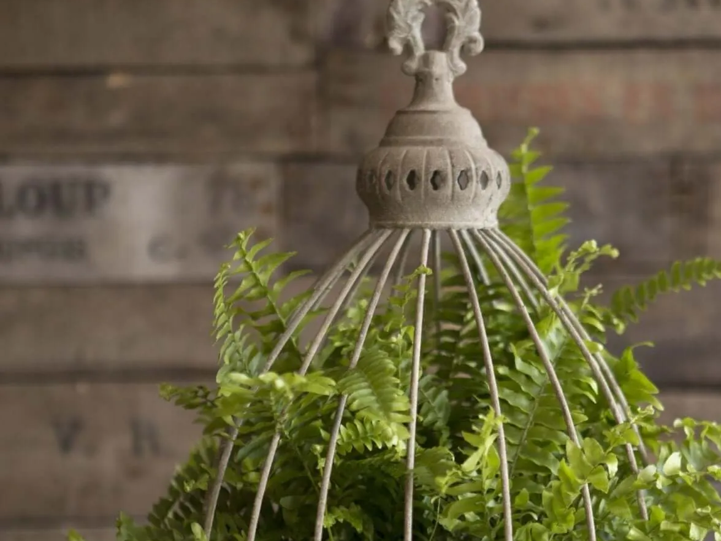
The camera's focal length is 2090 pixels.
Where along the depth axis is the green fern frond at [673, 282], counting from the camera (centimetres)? 125 centimetres
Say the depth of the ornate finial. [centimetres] 120 centimetres
